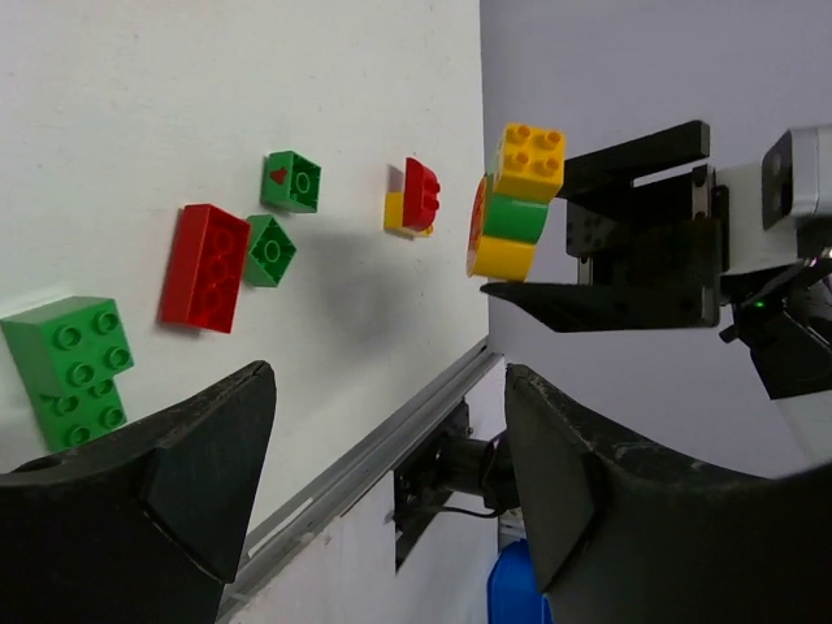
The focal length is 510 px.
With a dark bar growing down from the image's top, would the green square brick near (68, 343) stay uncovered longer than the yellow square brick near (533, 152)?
yes
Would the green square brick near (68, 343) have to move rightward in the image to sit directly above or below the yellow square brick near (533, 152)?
yes
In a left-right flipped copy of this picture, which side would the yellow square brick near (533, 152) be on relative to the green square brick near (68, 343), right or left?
left
